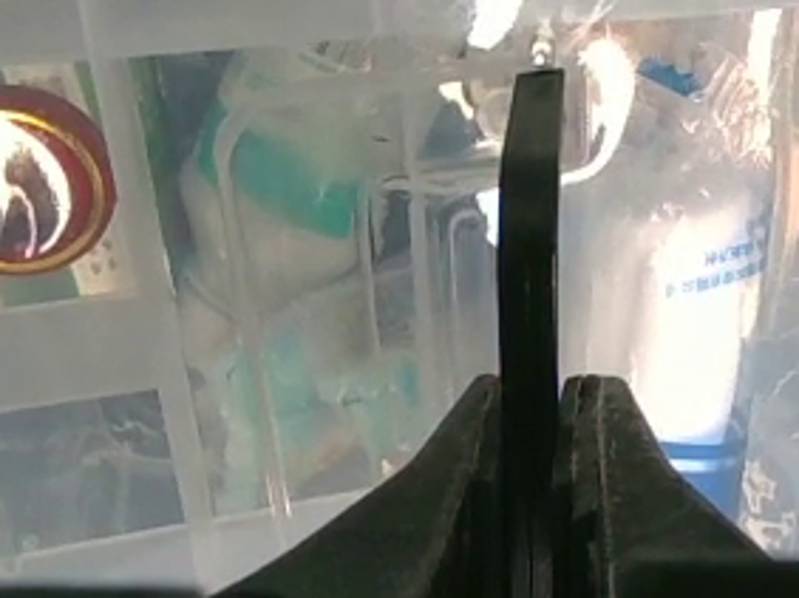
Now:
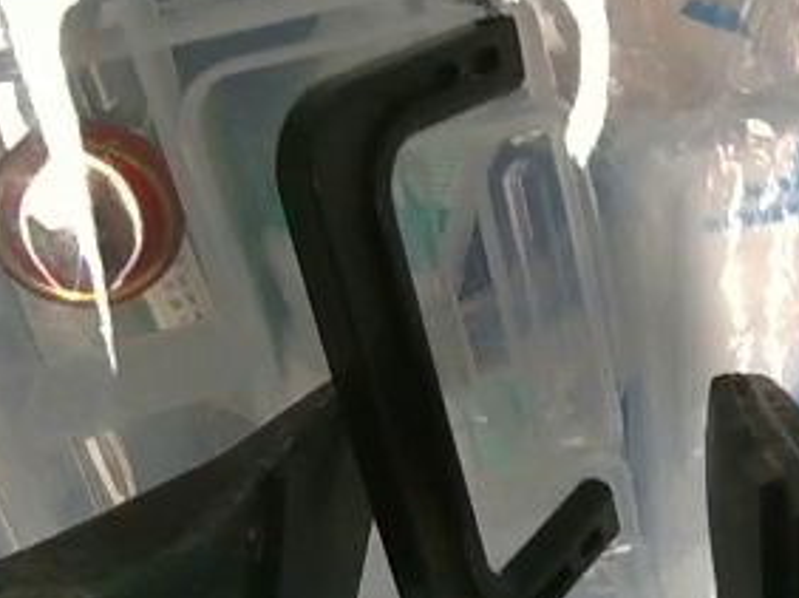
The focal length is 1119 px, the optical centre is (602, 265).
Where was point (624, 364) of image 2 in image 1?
hidden
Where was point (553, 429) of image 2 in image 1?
hidden
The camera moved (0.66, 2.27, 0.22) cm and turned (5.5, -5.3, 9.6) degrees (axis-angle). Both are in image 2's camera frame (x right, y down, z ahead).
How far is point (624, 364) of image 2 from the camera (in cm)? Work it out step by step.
Match in image 1: hidden, so can't triangulate
Estimated depth ~ 16.0 cm
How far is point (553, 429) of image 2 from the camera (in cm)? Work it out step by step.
Match in image 1: hidden, so can't triangulate
Estimated depth ~ 16.0 cm
